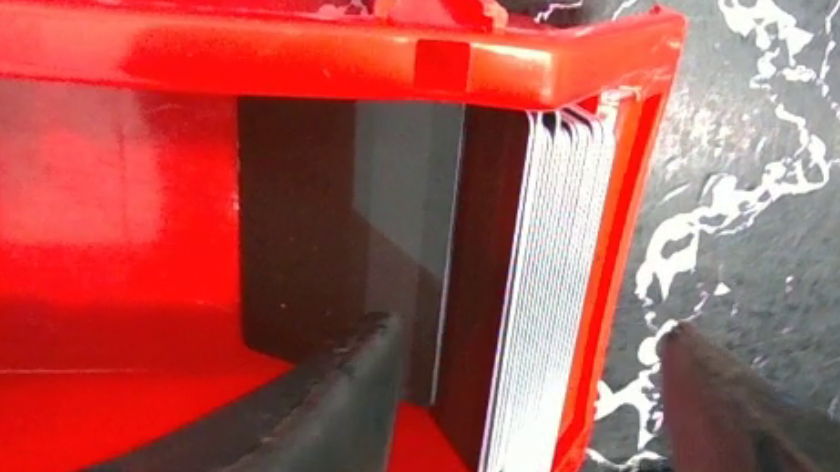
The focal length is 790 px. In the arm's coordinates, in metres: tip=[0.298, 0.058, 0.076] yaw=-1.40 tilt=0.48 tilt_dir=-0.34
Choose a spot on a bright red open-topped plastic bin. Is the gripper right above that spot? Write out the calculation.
Bright red open-topped plastic bin: at (35, 354)
Going straight down, the gripper lands at: (526, 332)
Error right in the picture ≈ -0.109 m
Error up in the picture ≈ -0.029 m
Picture right, in the arm's axes = (cos(yaw), sin(yaw)) = (cos(-1.40), sin(-1.40)) = (0.170, -0.985)
Picture up, in the arm's axes = (-sin(yaw), cos(yaw)) = (0.985, 0.170)
Move = error right × picture right + error up × picture up = -0.109 × (0.170, -0.985) + (-0.029) × (0.985, 0.170) = (-0.047, 0.102) m
Goal = tip + move = (0.298, 0.058) + (-0.047, 0.102) = (0.251, 0.160) m
Distance to move = √((-0.047)² + 0.102²) = 0.112 m
Lined up (within 0.02 m)? 0.112 ≥ 0.02, so no
